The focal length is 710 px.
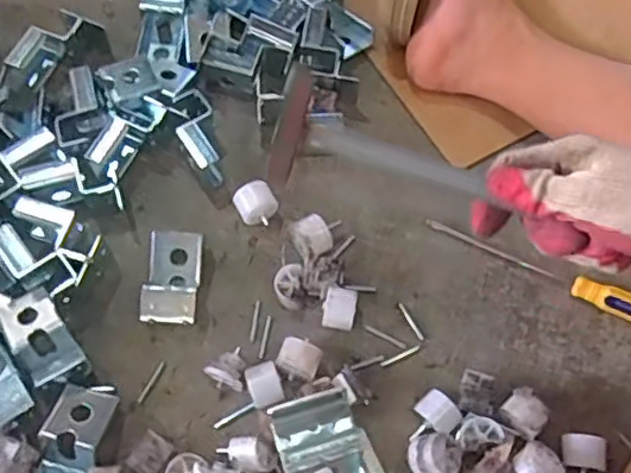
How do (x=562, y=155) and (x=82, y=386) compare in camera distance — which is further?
(x=82, y=386)

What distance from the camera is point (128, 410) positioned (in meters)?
0.58

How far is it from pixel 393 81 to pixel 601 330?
0.32 m

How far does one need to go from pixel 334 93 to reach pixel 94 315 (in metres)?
0.30

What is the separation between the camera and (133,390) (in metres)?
0.59

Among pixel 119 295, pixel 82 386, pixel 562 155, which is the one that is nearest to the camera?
pixel 562 155

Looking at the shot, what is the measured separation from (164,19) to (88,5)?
10.8 centimetres

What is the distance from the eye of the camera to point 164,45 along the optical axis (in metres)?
0.74

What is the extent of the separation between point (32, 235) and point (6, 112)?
4.96 inches

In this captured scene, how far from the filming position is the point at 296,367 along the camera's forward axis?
575mm

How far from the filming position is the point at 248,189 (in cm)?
64.1

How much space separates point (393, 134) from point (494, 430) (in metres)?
0.30

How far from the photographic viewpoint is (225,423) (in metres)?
0.57

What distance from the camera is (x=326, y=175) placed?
65.5 cm

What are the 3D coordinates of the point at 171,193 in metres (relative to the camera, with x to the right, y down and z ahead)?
(-0.134, -0.041, 0.662)

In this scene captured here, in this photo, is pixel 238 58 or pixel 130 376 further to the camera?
pixel 238 58

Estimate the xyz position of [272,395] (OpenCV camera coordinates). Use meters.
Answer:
(-0.035, 0.129, 0.576)

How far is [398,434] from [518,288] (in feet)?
0.57

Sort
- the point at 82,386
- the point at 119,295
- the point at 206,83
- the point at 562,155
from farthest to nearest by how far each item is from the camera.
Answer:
the point at 206,83 → the point at 119,295 → the point at 82,386 → the point at 562,155

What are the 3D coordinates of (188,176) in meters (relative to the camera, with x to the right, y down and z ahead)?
(-0.120, -0.057, 0.670)

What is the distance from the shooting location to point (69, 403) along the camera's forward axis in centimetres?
55.4

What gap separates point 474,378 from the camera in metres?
0.58

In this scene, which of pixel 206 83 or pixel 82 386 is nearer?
pixel 82 386
